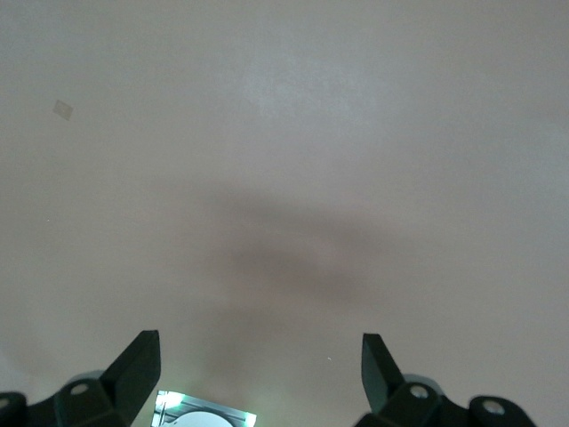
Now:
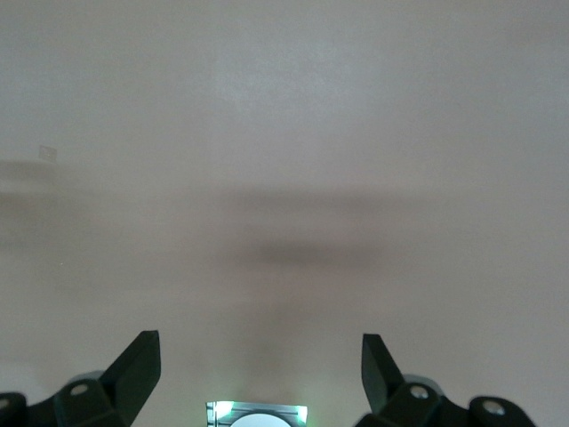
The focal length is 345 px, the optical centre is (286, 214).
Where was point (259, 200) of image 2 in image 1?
[259, 204]
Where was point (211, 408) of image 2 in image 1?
[161, 397]
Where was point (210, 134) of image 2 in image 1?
[228, 130]
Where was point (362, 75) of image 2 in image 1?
[385, 110]
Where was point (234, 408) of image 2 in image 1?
[184, 402]
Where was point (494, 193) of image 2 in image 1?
[481, 250]
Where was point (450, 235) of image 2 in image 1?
[431, 279]
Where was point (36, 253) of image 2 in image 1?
[25, 204]
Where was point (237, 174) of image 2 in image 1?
[245, 175]
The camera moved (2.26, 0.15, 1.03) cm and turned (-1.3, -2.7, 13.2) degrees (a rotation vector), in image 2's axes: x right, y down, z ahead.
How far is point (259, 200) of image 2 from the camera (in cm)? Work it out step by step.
In image 1: (259, 204)
Lens distortion: small
With the camera's turn undone = (259, 204) rotated by (1.3, 2.7, -13.2) degrees = (273, 201)
Disparity in x = 273 - 259 = 14 px
Pixels from centre = 273 - 286 = -13 px
Depth = (focal length * move right - pixels from centre * move ahead) / disparity = (345 * 2.26 - (-13) * 1.03) / 14 = (779.7 - (-13.39)) / 14 = 793.09 / 14 = 56.6 cm
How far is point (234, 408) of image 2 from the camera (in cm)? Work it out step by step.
In image 1: (184, 402)
Lens distortion: small
With the camera's turn undone = (184, 402) rotated by (1.3, 2.7, -13.2) degrees = (246, 406)
Disparity in x = 246 - 234 = 12 px
Pixels from centre = 246 - 286 = -40 px
Depth = (focal length * move right - pixels from centre * move ahead) / disparity = (345 * 2.26 - (-40) * 1.03) / 12 = (779.7 - (-41.2)) / 12 = 820.9 / 12 = 68.4 cm
